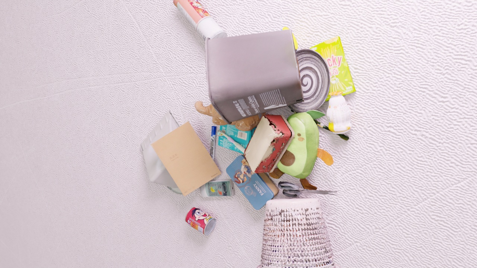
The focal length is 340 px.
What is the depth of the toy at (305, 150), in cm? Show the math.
Edge pixels: (324, 114), (302, 185)
True span ≈ 21.2 cm
Span in the image = √((324 - 302)² + (185 - 114)²) = 74 px
Depth = focal length · true span / span in the image = 340 · 21.2 / 74 = 97.4 cm
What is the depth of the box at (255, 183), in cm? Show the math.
Edge pixels: (234, 158), (268, 200)
True span ≈ 16.8 cm
Span in the image = √((268 - 234)² + (200 - 158)²) = 54 px
Depth = focal length · true span / span in the image = 340 · 16.8 / 54 = 105.8 cm
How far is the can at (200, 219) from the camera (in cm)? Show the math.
Edge pixels: (188, 212), (213, 229)
True span ≈ 10.7 cm
Span in the image = √((213 - 188)² + (229 - 212)²) = 30 px
Depth = focal length · true span / span in the image = 340 · 10.7 / 30 = 121.3 cm
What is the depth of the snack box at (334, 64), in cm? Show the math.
Edge pixels: (327, 40), (344, 95)
True span ≈ 15.7 cm
Span in the image = √((344 - 327)² + (95 - 40)²) = 58 px
Depth = focal length · true span / span in the image = 340 · 15.7 / 58 = 92.0 cm
